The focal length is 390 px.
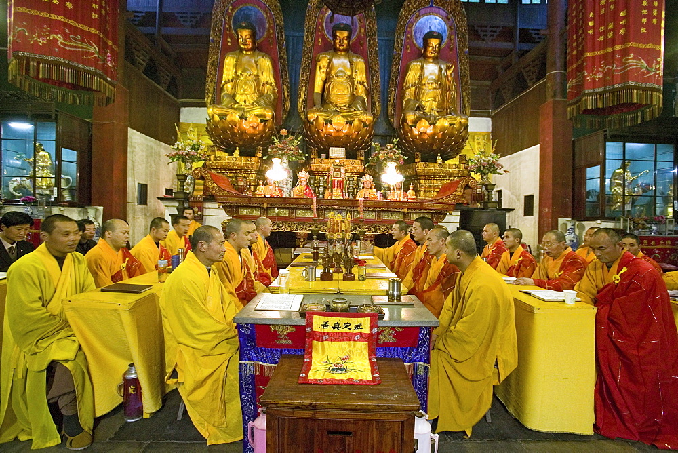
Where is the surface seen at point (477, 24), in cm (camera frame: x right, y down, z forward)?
(392, -573, 1097)

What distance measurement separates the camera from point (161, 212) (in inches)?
408

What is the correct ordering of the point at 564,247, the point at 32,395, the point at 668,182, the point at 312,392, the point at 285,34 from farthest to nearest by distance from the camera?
1. the point at 285,34
2. the point at 668,182
3. the point at 564,247
4. the point at 32,395
5. the point at 312,392

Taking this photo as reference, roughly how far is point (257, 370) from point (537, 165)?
348 inches

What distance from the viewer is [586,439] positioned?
8.52ft

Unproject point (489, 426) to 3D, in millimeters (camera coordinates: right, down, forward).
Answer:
(1072, 1426, 2768)

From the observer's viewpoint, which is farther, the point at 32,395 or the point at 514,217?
the point at 514,217

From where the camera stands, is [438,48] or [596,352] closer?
[596,352]

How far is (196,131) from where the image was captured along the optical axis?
1133 cm

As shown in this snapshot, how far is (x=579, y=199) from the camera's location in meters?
8.60

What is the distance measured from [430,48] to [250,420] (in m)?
9.93

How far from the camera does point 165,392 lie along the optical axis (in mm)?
3062

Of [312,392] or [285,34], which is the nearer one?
[312,392]

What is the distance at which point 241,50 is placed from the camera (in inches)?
387

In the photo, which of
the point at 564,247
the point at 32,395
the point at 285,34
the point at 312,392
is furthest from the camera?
the point at 285,34

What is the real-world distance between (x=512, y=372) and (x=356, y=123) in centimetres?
740

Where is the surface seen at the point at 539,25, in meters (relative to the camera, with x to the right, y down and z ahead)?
(5.59, -5.61, 10.82)

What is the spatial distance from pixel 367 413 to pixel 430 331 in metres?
0.83

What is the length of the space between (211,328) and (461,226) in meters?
7.51

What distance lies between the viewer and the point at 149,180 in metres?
9.73

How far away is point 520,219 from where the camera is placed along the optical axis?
9930mm

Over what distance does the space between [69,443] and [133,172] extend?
7.64m

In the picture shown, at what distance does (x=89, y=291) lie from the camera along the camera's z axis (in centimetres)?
278
